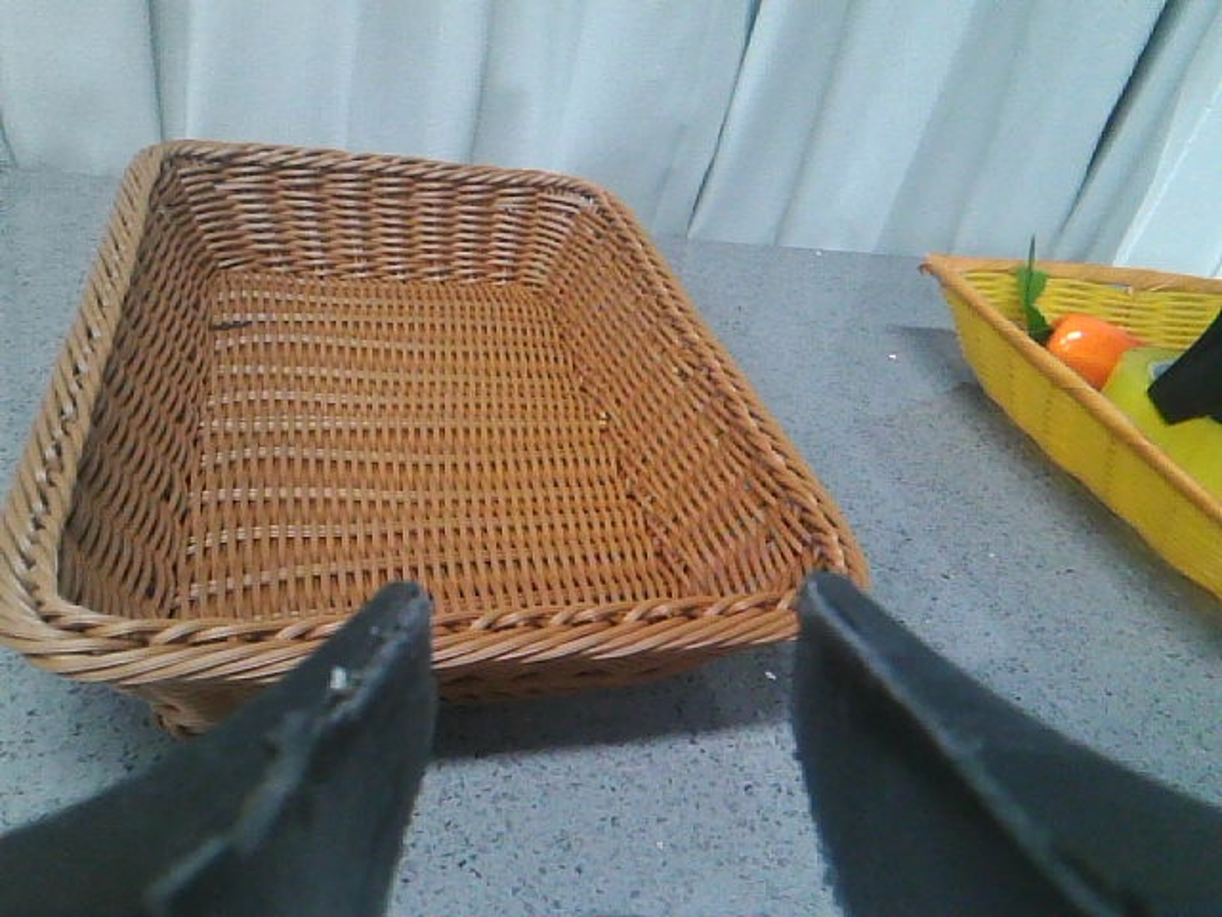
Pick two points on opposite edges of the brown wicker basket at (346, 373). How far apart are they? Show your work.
Real span ~ 24.6 cm
Opposite edges: (25, 454), (740, 377)
Span in the image = sqrt((740 - 25)**2 + (454 - 377)**2) = 719 px
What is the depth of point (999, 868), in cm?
6.5
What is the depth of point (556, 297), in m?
0.514
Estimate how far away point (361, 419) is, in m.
0.397
